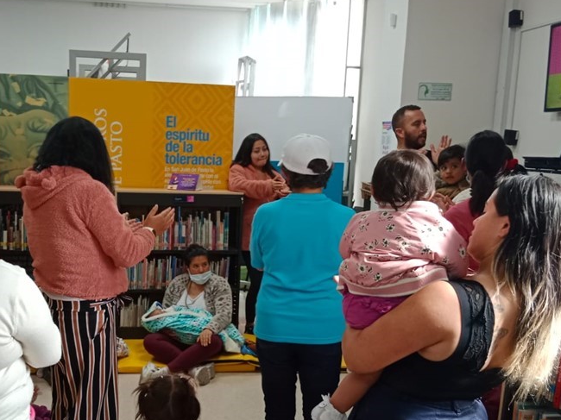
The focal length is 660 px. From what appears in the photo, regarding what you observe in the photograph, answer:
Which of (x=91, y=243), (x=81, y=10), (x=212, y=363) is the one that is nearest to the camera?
(x=91, y=243)

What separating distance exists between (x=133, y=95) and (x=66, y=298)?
9.28 feet

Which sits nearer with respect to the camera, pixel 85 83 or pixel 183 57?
pixel 85 83

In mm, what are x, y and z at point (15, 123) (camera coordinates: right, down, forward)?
(-1887, -619, 4590)

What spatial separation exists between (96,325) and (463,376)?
1.28 meters

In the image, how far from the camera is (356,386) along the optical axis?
167 centimetres

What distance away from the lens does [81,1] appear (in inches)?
357

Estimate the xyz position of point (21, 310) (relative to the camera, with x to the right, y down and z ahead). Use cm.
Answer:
(-55, 21, 133)

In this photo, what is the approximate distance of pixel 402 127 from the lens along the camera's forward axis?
3.97 metres

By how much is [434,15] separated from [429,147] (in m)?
1.01

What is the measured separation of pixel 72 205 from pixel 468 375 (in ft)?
4.42

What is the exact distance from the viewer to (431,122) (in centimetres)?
538

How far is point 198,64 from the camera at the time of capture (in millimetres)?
9598

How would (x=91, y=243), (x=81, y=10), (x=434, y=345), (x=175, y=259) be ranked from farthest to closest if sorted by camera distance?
1. (x=81, y=10)
2. (x=175, y=259)
3. (x=91, y=243)
4. (x=434, y=345)

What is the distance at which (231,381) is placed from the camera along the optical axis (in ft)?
13.8

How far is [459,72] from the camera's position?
17.7ft

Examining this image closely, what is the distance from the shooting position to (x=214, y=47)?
9.61 meters

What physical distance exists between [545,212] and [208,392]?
2.91 metres

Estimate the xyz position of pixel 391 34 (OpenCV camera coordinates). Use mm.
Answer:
(897, -1431, 5643)

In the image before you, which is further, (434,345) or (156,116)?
(156,116)

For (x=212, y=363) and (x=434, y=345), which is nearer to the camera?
(x=434, y=345)

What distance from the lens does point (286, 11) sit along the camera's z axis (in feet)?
28.7

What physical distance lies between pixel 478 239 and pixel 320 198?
0.88 m
